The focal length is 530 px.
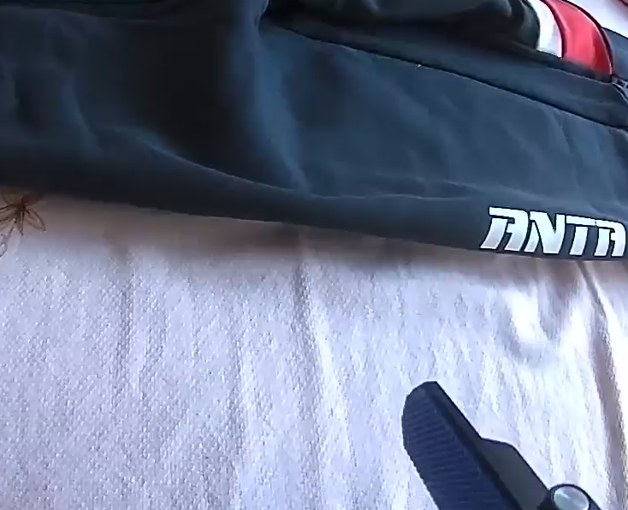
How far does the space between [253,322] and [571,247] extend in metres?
0.155

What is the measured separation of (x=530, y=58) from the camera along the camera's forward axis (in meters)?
0.374

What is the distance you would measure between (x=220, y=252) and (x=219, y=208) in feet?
0.059

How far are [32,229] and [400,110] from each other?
204mm

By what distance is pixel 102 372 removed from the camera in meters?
0.161

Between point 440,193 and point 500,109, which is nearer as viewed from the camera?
point 440,193

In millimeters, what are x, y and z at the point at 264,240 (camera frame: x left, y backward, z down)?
(20, -213, -6)

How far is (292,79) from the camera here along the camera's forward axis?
0.278 m

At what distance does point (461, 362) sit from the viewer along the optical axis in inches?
8.01

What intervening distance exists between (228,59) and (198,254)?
0.333ft

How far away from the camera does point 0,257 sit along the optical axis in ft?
0.576

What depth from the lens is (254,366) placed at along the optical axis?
17.9cm

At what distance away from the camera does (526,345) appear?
21.7 cm

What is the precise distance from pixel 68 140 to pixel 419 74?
222mm

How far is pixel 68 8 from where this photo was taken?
261mm

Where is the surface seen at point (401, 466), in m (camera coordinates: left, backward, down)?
(-0.033, -0.172, 0.072)

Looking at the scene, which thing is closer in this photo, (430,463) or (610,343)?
(430,463)

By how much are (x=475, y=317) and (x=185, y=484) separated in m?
0.136

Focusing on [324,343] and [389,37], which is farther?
[389,37]

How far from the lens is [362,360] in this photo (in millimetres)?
192

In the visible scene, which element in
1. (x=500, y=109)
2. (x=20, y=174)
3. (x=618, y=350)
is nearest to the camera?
(x=20, y=174)

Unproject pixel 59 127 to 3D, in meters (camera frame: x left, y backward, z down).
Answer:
(0.107, -0.200, -0.055)

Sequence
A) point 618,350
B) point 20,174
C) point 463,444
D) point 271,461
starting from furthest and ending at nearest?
point 618,350 → point 20,174 → point 271,461 → point 463,444
